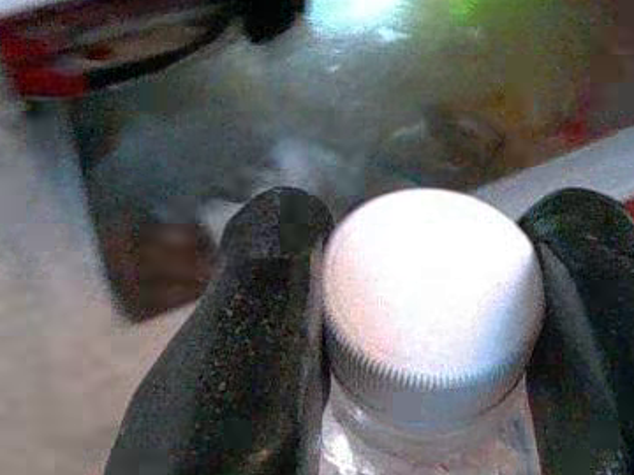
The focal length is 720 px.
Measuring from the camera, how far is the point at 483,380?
0.079m

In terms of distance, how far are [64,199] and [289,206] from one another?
30.3 centimetres

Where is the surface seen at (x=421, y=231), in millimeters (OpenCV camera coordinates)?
(13, -1, 88)

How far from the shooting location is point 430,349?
79 mm

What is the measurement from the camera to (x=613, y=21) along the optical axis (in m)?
0.459

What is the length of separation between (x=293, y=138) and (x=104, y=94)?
0.122 m

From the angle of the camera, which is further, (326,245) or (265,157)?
(265,157)

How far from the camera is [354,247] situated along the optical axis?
0.285 ft

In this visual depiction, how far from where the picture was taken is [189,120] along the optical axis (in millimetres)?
430

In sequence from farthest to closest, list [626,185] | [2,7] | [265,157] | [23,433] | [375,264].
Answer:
[265,157], [626,185], [23,433], [2,7], [375,264]

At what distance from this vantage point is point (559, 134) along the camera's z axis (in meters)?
0.429

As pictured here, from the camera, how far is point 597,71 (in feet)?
1.451

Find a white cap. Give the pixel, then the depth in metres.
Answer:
[432, 287], 0.083 metres

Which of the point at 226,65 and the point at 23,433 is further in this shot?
the point at 226,65

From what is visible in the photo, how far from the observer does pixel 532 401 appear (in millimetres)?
89

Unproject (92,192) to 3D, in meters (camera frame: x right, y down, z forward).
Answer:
(-0.117, -0.024, 0.384)

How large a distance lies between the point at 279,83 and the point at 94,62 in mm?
112

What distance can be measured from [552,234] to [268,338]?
0.124 feet
